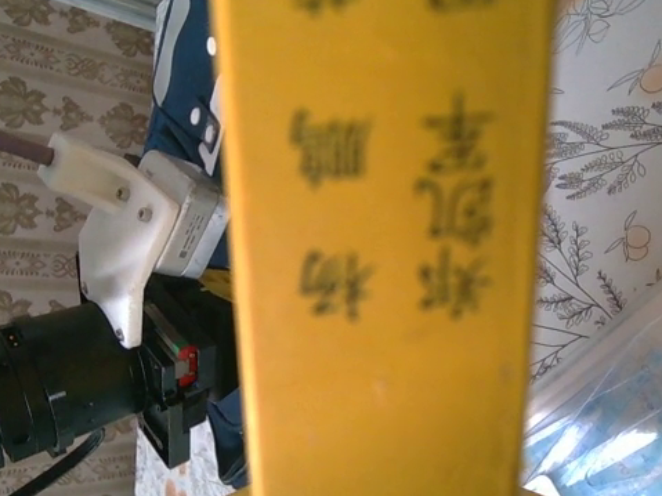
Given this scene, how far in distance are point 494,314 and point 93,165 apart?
20.8 cm

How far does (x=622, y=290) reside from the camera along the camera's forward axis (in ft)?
0.658

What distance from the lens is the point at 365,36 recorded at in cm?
4.5

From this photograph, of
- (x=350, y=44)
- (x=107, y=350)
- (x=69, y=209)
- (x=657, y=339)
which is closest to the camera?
(x=350, y=44)

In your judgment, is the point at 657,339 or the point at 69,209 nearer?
the point at 657,339

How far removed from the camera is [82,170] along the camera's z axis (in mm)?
221

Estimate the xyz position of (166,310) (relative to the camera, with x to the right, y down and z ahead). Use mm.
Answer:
(-73, 28, 245)

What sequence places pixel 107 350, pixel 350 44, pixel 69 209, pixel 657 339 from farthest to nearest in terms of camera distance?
1. pixel 69 209
2. pixel 107 350
3. pixel 657 339
4. pixel 350 44

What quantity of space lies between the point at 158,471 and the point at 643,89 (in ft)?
2.096

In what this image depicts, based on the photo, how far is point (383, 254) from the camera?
47 mm

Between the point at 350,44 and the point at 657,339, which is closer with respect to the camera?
the point at 350,44

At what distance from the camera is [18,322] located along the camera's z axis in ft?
0.769

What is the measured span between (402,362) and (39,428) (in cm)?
21.5

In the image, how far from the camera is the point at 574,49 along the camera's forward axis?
229mm

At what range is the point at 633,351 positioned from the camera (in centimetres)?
19.3

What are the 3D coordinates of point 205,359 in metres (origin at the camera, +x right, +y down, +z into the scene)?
(-0.053, 0.048, 0.231)

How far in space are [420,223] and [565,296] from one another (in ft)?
0.649

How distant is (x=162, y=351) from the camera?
0.232 m

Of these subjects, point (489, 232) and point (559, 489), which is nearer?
point (489, 232)

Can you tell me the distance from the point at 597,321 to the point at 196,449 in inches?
17.74

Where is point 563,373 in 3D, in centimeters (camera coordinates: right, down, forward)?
(9.8, 5.3, 21.8)

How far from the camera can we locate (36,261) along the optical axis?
73.9 cm

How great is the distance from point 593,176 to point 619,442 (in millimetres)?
106
